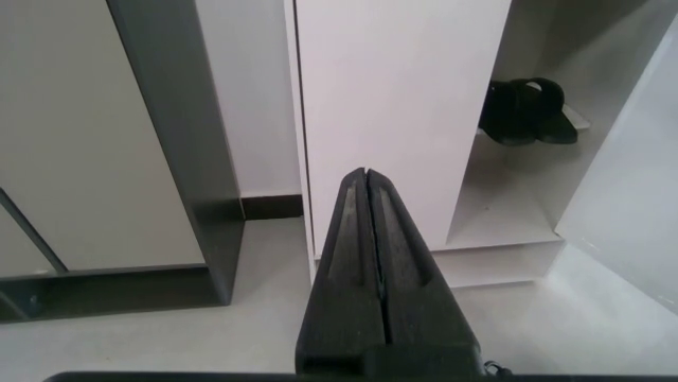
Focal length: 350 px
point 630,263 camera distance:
48.0 cm
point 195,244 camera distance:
50.7 cm
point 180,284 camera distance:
60.4 cm
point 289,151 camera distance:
69.1 cm
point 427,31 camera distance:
34.8 cm
